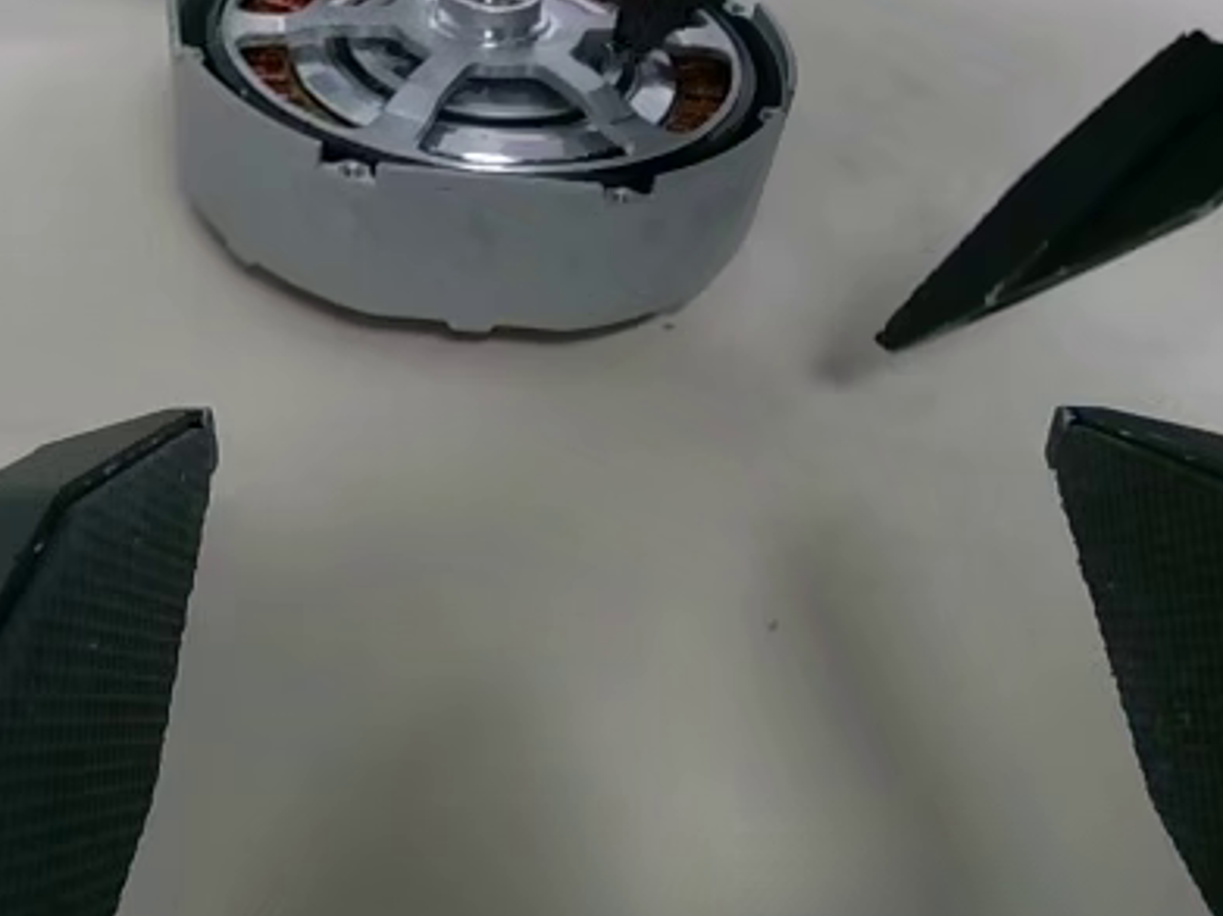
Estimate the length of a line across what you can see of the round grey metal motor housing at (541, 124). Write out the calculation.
Physical size ≈ 8.4 cm
Edges: (175, 68), (772, 160)
Size in the image = √((772 − 175)² + (160 − 68)²) = 604 px
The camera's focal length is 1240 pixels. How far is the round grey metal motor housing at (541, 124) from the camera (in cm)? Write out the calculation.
Distance from the camera = focal length × physical size / size in the image = 1240 × 8.4 / 604 = 17.2 cm
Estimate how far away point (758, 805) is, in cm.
12.6
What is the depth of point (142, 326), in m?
0.169
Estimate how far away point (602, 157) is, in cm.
16.8
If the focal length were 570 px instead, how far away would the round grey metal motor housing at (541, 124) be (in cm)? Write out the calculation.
Distance from the camera = focal length × physical size / size in the image = 570 × 8.4 / 604 = 7.9 cm
